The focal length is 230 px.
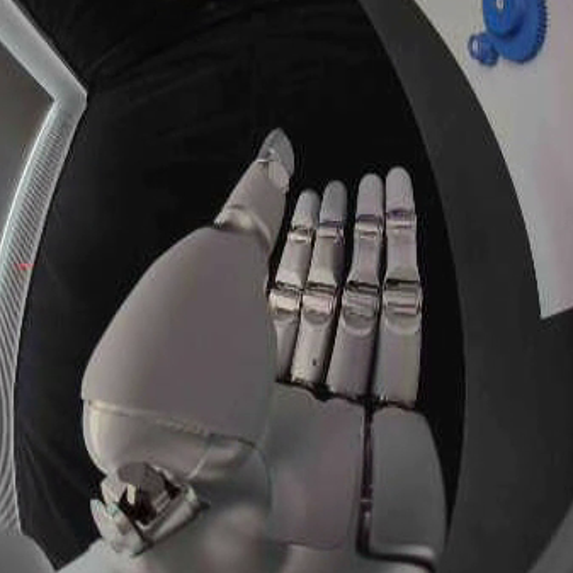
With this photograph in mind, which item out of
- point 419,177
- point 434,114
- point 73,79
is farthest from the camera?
point 73,79

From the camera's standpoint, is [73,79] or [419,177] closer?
[419,177]

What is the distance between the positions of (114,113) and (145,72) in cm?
25.2

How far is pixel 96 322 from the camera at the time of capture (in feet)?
2.235

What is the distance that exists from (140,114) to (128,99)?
20.1 cm

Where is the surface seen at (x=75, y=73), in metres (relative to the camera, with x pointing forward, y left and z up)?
(0.808, 1.341, 1.095)

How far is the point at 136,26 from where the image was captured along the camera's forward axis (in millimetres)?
755

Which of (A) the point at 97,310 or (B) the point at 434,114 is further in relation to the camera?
(A) the point at 97,310

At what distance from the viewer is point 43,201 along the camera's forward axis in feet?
2.661

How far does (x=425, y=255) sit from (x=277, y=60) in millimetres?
755

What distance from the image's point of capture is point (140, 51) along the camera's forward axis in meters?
0.877

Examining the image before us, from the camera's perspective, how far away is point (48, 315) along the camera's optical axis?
2.395 ft

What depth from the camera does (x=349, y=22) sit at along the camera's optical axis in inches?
27.51

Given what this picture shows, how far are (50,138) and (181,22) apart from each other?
994mm

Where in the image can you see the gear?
[516,4]

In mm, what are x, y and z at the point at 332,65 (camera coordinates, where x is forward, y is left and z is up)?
(679, -195, 622)

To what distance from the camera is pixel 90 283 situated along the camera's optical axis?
710 millimetres

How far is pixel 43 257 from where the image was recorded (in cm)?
79.4
